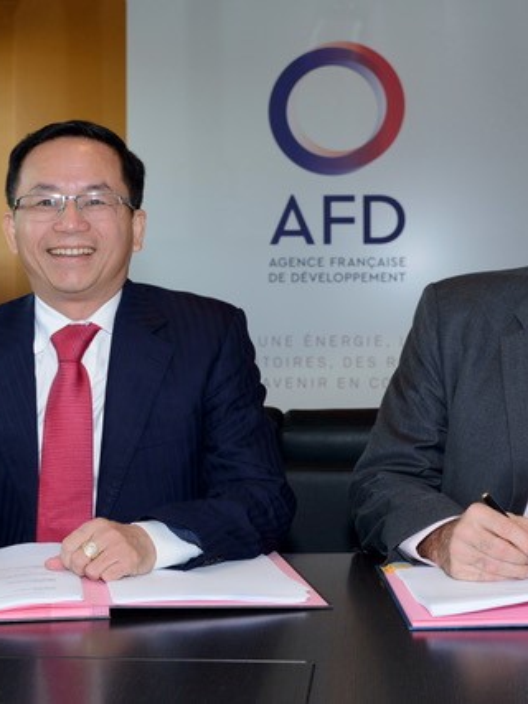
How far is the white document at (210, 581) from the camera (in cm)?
177.4
